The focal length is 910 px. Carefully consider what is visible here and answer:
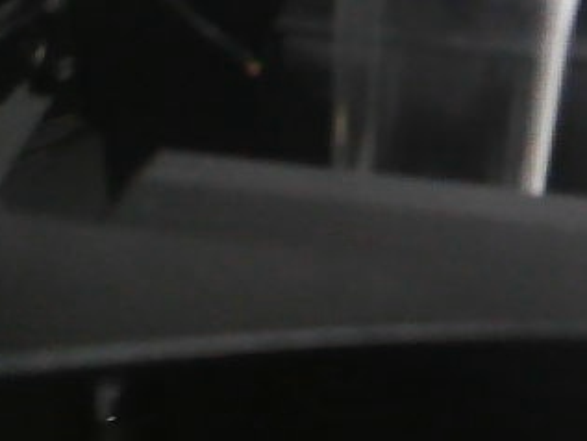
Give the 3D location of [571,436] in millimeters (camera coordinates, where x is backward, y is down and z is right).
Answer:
(-59, 14, 18)

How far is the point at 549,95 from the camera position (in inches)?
3.83

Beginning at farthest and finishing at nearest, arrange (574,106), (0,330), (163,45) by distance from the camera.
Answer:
(163,45), (574,106), (0,330)

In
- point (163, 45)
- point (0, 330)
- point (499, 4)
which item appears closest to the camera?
point (0, 330)

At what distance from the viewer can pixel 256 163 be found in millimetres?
76

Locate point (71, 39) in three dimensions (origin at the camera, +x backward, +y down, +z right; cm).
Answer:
(-15.5, -3.0, -3.6)

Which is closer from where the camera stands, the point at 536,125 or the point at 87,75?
the point at 536,125

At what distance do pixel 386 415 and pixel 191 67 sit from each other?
0.307 ft

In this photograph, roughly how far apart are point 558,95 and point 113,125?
7.9 cm

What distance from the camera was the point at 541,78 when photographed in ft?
0.31

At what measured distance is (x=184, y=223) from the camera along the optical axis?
0.07m

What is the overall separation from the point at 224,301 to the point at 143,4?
0.295ft

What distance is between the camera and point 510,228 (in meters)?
0.07

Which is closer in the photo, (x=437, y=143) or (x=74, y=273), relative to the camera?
(x=74, y=273)

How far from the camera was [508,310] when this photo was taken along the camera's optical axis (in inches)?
2.31

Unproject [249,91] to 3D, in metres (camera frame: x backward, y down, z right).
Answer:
(-0.138, -0.019, -0.007)

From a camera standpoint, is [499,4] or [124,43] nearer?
[499,4]

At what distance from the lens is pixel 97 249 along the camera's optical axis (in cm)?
6.5

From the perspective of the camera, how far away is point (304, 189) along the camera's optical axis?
0.07 metres

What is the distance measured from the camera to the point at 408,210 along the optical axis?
0.07m

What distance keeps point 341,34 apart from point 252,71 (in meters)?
0.04
